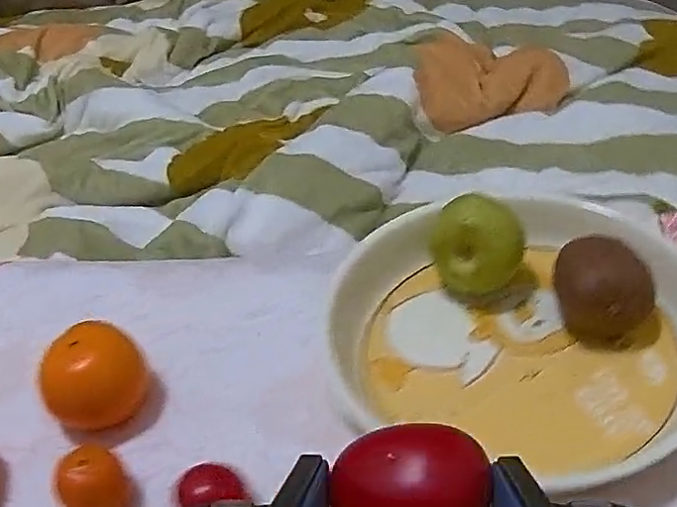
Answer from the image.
If this photo were printed on thin paper and viewed from the back against a light, which side would the kiwi be on, left or right?
Answer:
Left.
Sliding a ruler held flat across the picture from its top edge downward, which of the green apple or the red tomato-looking fruit at (410,489) does the ruler reach first?
Answer:
The green apple.
If this image were rotated 180 degrees, on which side of the kiwi would the green apple be, right or left?
Answer:
Right.
To get the green apple out of the picture by the shortest sideways route, do I slide it right or left?
Answer:
Right.
